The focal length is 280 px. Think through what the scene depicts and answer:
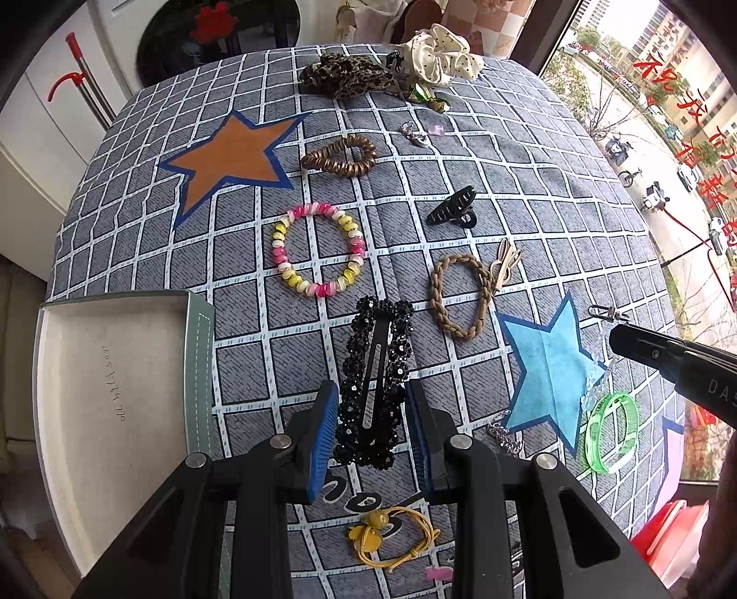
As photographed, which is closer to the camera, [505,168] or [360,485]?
[360,485]

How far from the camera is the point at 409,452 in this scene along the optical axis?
16.2 cm

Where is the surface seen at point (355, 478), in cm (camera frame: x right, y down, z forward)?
(-1.0, 10.1, 15.5)

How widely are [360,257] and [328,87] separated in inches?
8.33

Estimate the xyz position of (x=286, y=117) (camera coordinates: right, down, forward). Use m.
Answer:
(-0.085, -0.198, 0.226)

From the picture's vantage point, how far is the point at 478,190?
8.69 inches

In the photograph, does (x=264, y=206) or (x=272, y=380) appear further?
(x=264, y=206)

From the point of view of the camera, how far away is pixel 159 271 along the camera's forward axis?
175mm

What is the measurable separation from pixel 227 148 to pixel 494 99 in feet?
1.102

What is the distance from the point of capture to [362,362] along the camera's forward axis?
124mm

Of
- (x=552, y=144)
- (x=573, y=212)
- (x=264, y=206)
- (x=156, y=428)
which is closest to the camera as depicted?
(x=156, y=428)

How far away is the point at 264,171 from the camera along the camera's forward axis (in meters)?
0.206

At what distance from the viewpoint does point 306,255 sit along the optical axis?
0.189 m

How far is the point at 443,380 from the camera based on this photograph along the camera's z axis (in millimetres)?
176

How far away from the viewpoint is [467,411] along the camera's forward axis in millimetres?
172

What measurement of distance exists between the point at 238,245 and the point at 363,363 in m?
0.133

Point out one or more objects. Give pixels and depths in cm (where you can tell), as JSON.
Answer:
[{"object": "green bracelet", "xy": [597, 429]}, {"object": "chain", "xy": [597, 390]}, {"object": "yellow cord tie", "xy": [392, 537]}, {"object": "black beaded hair clip", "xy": [374, 350], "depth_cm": 12.7}, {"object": "open white box", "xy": [115, 392]}, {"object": "pink-yellow spiral tie", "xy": [357, 242]}]

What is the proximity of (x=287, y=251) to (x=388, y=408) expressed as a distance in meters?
0.130
